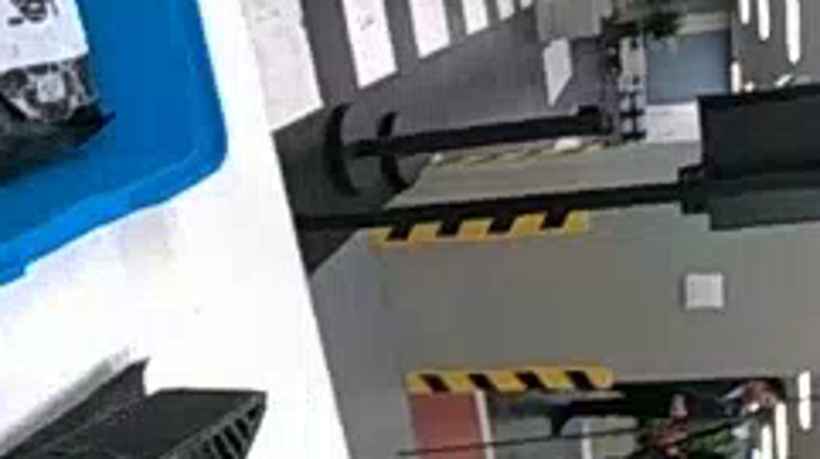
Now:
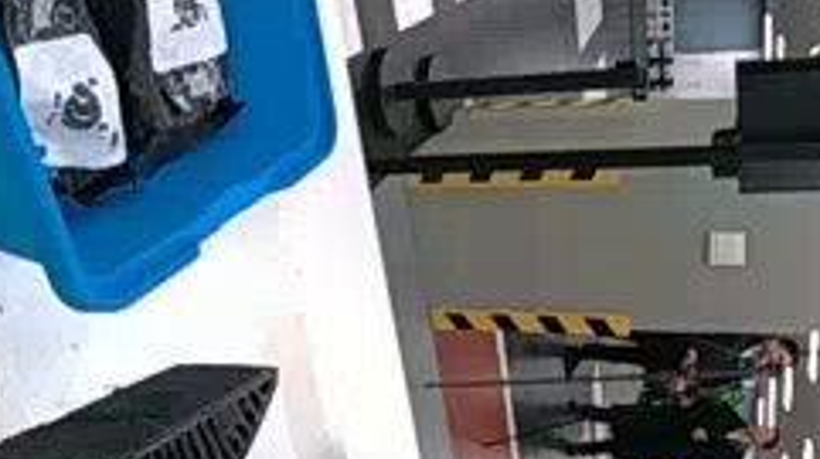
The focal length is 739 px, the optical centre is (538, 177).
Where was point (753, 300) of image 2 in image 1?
[736, 344]
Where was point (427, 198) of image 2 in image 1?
[396, 257]
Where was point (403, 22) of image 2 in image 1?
[364, 79]
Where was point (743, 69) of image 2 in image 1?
[706, 104]
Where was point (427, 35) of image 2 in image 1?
[389, 92]
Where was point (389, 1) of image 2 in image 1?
[349, 59]
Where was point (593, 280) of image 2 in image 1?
[571, 333]
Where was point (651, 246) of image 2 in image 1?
[627, 293]
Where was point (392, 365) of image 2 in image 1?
[327, 418]
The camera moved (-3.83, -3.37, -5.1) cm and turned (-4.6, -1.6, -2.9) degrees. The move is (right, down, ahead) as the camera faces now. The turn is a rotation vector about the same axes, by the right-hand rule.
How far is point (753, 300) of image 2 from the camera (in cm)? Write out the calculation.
In image 1: (736, 344)
Lens distortion: small
With the camera's turn undone = (736, 344) rotated by (4.6, 1.6, 2.9) degrees = (748, 294)
Parallax in y = 294 - 300 = -6 px, too small to triangulate
Depth by eye: about 269.8 cm
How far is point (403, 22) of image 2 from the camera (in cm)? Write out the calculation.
In image 1: (364, 79)
Lens distortion: small
With the camera's turn undone = (364, 79) rotated by (4.6, 1.6, 2.9) degrees = (390, 10)
Parallax in x = 390 - 403 = -13 px
Pixels from centre = 390 - 538 = -148 px
Depth = (focal length * move right - pixels from centre * move ahead) / parallax = (739 * (-3.83) - (-148) * (-5.1)) / (-13) = (-2830.37 - 754.8) / (-13) = -3585.17 / (-13) = 275.8 cm
